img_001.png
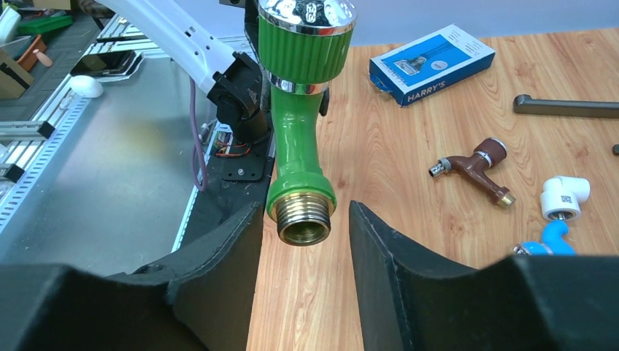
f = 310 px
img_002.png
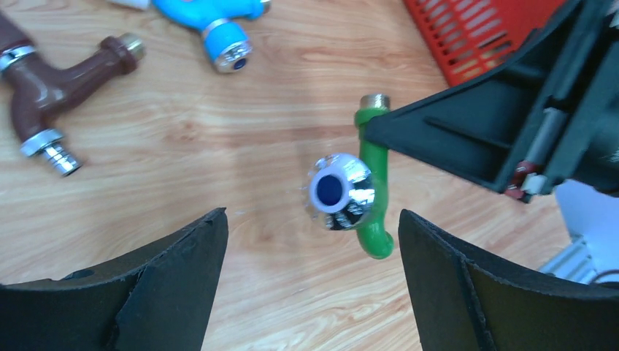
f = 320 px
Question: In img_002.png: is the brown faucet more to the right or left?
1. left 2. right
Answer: 1

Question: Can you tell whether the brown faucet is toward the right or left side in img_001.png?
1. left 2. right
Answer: 2

